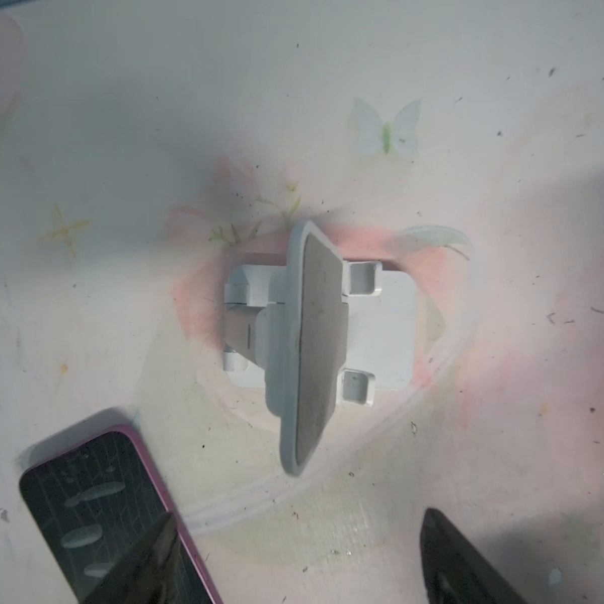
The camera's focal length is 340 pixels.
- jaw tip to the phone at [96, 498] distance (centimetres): 16.1
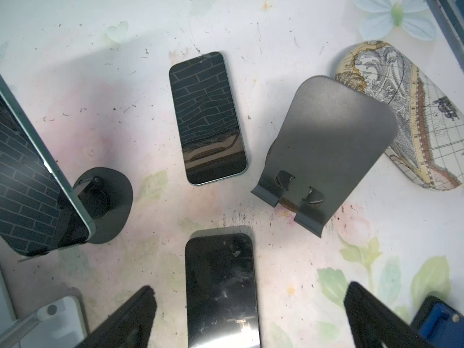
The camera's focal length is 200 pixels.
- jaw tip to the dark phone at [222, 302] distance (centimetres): 12.2
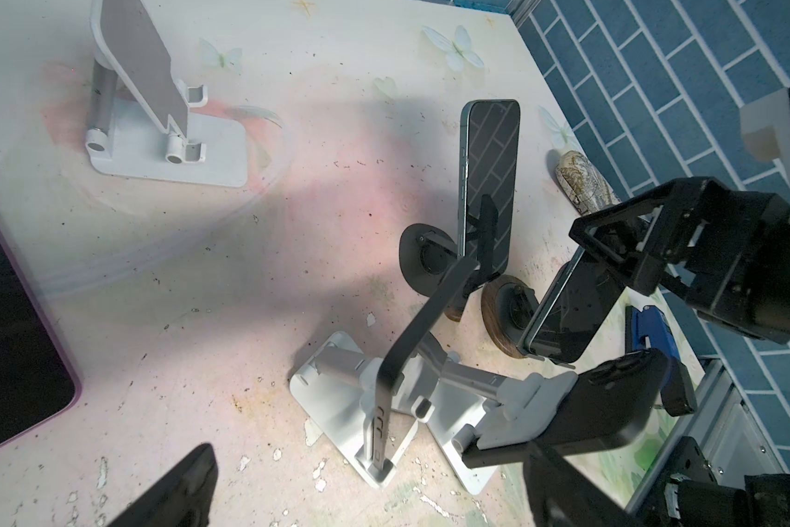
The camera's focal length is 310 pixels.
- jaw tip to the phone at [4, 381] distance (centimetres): 23.3
